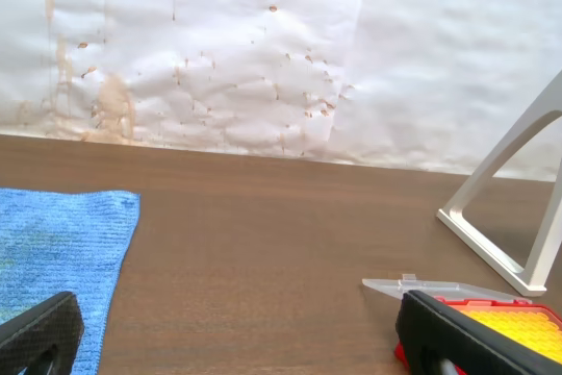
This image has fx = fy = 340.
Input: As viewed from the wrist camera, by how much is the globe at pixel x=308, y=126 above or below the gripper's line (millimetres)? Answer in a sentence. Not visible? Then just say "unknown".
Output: unknown
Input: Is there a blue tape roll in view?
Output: no
Input: Is the tip box at pixel x=499, y=319 right of the gripper or left of it? Answer in a sentence. Not visible? Then just say "unknown".
Output: For the tip box at pixel x=499, y=319, it's right.
